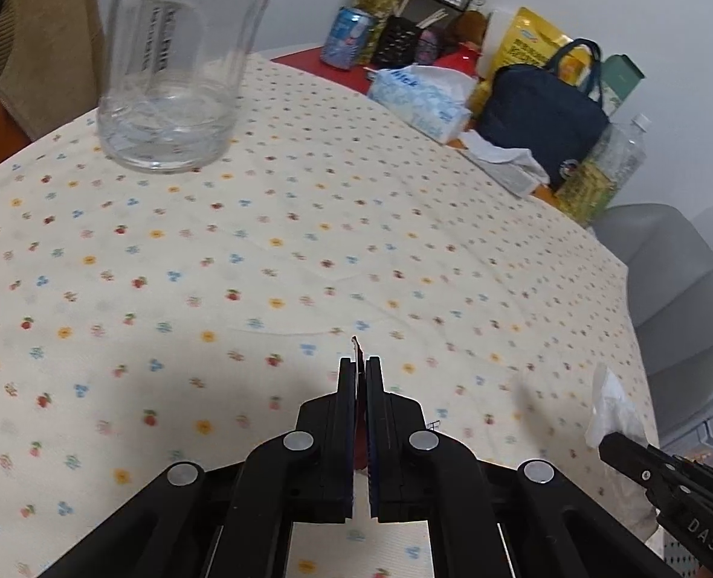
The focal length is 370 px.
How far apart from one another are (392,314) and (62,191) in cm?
25.3

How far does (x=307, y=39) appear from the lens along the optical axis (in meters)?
0.834

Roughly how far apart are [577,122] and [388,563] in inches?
26.51

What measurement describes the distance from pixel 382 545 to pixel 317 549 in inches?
1.27

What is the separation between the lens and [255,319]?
0.205 meters

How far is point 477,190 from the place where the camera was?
0.441 meters

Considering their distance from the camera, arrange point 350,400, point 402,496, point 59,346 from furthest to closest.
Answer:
point 59,346 → point 350,400 → point 402,496

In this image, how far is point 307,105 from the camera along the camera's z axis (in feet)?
1.360

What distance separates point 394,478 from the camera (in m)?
0.069

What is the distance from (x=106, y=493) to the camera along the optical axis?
114 mm

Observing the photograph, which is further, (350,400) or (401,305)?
(401,305)

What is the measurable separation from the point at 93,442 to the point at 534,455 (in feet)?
0.852

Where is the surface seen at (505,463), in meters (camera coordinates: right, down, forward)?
(0.094, 0.112, 0.204)

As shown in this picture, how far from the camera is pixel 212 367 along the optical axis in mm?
176

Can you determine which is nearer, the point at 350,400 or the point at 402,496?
the point at 402,496

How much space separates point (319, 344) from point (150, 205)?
0.151m

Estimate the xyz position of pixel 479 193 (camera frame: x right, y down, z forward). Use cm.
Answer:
(15.4, -11.9, 43.7)

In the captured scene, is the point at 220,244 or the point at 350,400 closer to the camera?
the point at 350,400

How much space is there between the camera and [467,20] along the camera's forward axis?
67.0 centimetres

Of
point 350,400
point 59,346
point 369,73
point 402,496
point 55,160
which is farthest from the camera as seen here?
point 369,73

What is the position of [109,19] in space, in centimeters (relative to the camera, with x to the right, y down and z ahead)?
(-17.0, -18.3, 16.0)

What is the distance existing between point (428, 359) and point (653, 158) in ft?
3.441

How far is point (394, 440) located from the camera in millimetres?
79
